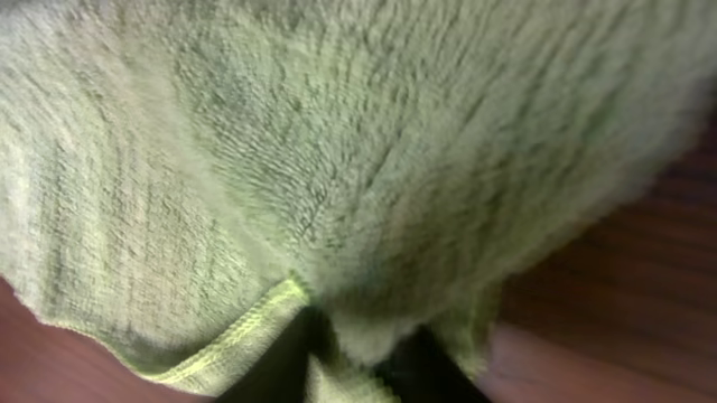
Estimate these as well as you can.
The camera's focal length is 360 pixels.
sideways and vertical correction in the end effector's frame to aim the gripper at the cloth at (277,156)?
Left by 2.1 cm; up by 4.1 cm
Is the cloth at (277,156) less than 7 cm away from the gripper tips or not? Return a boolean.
True
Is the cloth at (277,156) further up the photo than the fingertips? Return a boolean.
True
